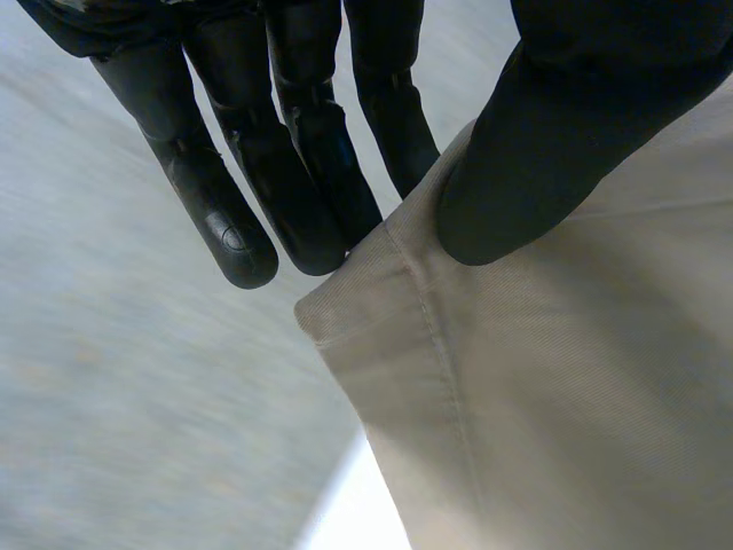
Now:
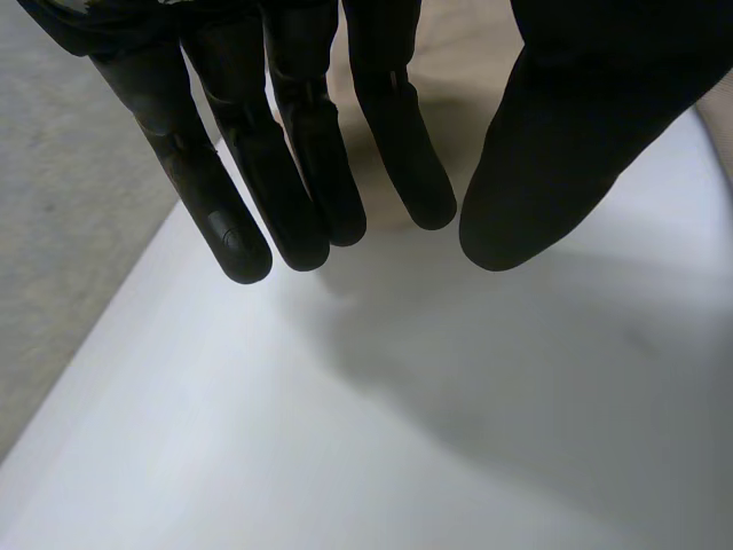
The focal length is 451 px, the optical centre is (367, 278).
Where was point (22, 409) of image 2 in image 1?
out of view
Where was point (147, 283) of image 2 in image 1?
[329, 482]
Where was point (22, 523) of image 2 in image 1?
out of view
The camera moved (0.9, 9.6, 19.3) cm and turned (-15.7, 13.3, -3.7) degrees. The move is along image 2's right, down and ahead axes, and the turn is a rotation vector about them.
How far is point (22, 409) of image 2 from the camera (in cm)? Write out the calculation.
In image 1: out of view, so can't triangulate
Depth ≈ 47.7 cm
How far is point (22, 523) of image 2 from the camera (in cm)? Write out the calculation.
In image 1: out of view, so can't triangulate
Depth ≈ 37.5 cm
